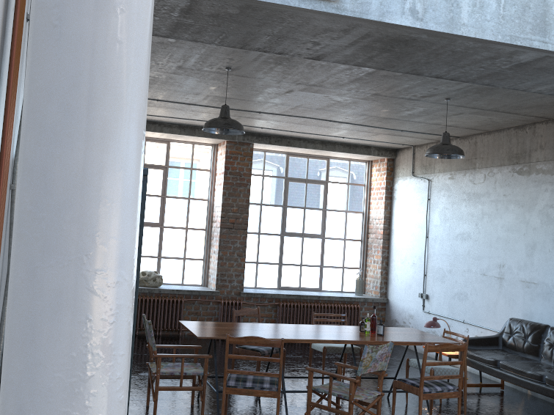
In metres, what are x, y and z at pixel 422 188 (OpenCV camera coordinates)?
(2.75, -0.37, 12.51)

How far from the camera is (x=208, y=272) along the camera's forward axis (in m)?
13.0

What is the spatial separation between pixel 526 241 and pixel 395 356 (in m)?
3.22

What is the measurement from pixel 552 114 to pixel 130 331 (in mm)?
9323

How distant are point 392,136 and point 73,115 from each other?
11429mm

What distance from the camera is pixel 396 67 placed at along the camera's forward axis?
209 inches

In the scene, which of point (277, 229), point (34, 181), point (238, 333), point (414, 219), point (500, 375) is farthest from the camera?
point (277, 229)

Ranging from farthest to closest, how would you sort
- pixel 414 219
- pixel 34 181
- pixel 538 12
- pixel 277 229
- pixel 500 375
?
pixel 277 229
pixel 414 219
pixel 500 375
pixel 538 12
pixel 34 181

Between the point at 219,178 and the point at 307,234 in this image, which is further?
the point at 307,234

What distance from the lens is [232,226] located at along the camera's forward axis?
40.9ft

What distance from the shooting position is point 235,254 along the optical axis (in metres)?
12.5

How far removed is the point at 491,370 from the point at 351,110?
406cm

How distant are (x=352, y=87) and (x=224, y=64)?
1.74 metres

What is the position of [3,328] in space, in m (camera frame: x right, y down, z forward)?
(-1.08, 0.48, 2.54)

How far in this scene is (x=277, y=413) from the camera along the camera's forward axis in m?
6.48

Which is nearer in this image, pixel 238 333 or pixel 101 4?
pixel 101 4

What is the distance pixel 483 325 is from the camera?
10533 millimetres

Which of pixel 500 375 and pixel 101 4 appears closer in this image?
pixel 101 4

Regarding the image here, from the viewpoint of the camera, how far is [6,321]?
756mm

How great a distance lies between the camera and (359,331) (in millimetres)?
7973

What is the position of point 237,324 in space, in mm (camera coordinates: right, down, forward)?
(-474, 1391, 7801)

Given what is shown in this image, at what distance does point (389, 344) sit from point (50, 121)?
6.31m

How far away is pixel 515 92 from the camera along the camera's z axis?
25.9 ft
